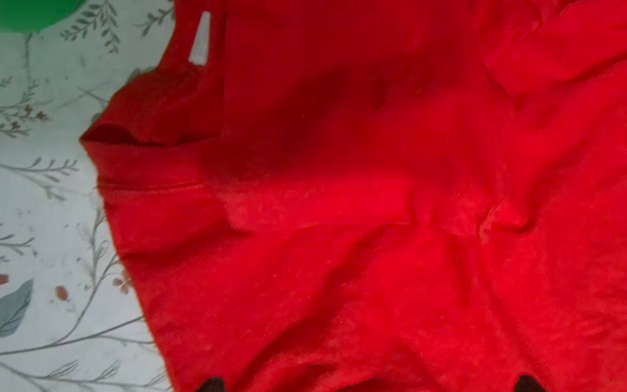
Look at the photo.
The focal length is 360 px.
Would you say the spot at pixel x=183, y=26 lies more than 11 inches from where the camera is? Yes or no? No.
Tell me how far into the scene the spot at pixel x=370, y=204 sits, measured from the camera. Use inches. 7.7
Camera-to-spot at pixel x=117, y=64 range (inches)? 8.3
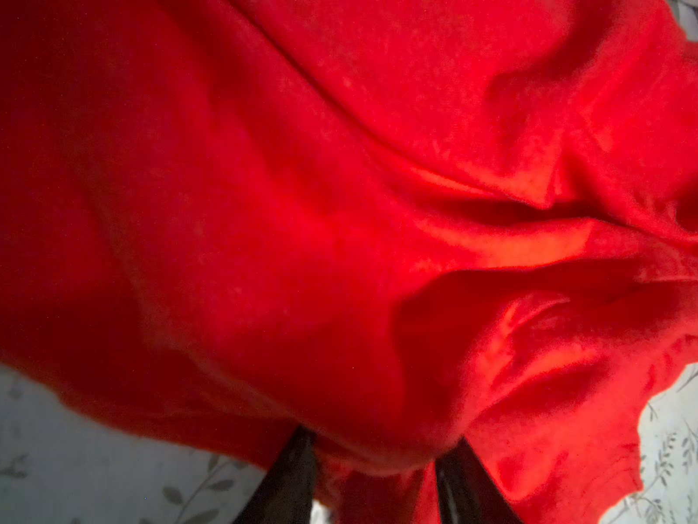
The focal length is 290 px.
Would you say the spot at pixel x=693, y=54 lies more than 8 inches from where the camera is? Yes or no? No.
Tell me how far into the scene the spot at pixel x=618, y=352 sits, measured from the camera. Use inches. 4.2
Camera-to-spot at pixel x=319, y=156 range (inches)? 3.2
